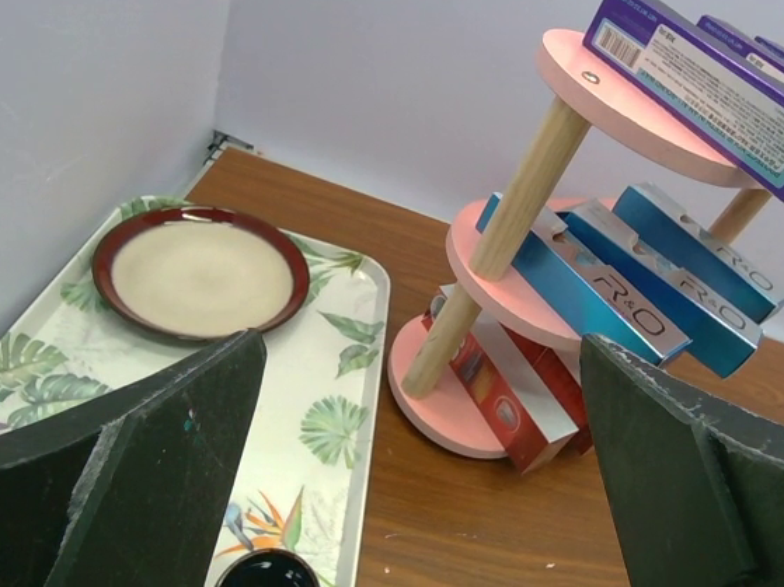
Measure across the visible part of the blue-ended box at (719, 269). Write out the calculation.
True span ≈ 18.8 cm
Endpoints: (623, 192), (774, 313)
Apparent span = √((774 − 623)² + (313 − 192)²) = 193 px
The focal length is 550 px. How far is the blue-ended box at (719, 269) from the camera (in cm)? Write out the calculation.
Distance from the camera = focal length × true span / apparent span = 550 × 18.8 / 193 = 53.6 cm
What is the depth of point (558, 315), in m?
0.430
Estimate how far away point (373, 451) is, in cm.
49.9
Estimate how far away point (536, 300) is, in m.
0.434
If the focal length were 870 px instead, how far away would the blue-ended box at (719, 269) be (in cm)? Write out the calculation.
Distance from the camera = focal length × true span / apparent span = 870 × 18.8 / 193 = 84.7 cm
